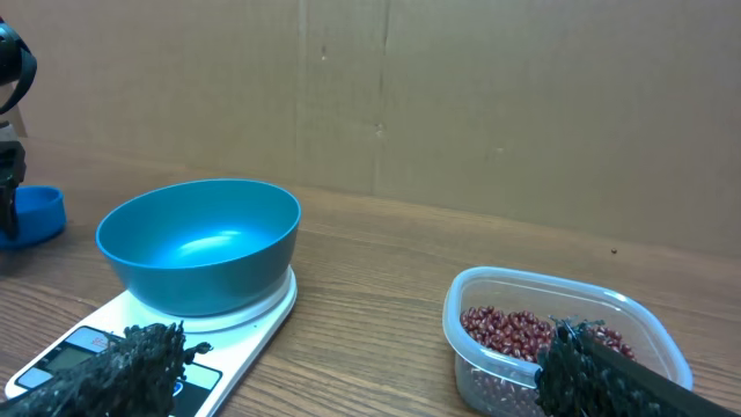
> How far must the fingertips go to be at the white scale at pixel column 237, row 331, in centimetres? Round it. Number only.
26
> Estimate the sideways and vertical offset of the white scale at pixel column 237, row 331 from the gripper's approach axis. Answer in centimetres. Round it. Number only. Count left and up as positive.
11, -16
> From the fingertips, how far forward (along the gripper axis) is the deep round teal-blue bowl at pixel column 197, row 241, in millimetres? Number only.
277
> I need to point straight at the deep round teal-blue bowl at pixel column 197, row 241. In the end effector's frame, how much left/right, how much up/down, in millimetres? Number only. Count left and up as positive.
184, -130
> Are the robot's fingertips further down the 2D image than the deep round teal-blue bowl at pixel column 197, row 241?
yes
